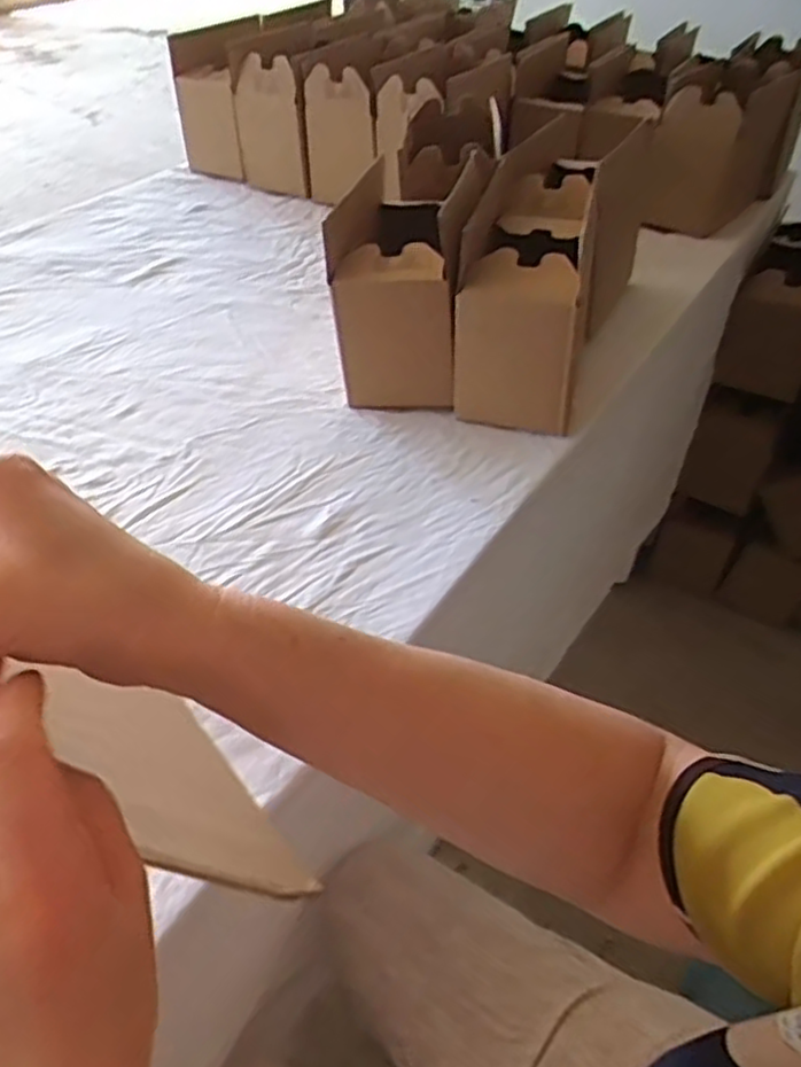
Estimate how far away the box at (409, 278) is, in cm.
79.0
